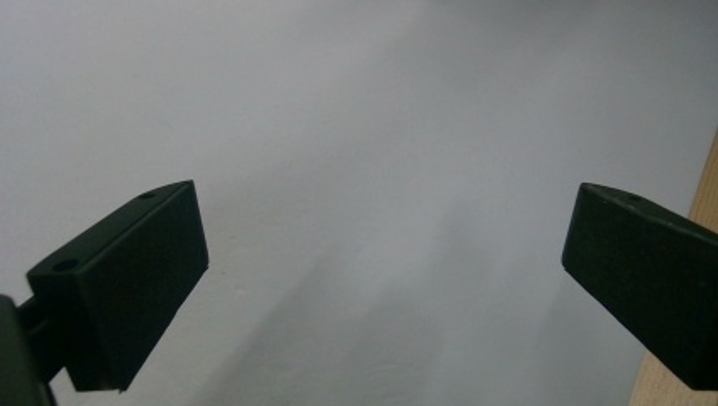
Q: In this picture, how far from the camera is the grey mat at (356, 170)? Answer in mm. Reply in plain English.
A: The grey mat at (356, 170) lies at roughly 160 millimeters from the camera.
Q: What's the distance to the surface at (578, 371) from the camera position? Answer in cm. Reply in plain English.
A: Relative to the camera, the surface at (578, 371) sits at a depth of 11.7 centimeters.
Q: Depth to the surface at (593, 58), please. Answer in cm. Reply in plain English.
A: The surface at (593, 58) lies at roughly 20.7 centimeters from the camera.
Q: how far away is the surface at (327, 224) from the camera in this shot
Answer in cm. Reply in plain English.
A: The z-distance from the camera to the surface at (327, 224) is 14.6 centimeters.
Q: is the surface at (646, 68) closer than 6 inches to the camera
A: Nope
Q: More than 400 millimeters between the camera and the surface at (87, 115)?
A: Nope
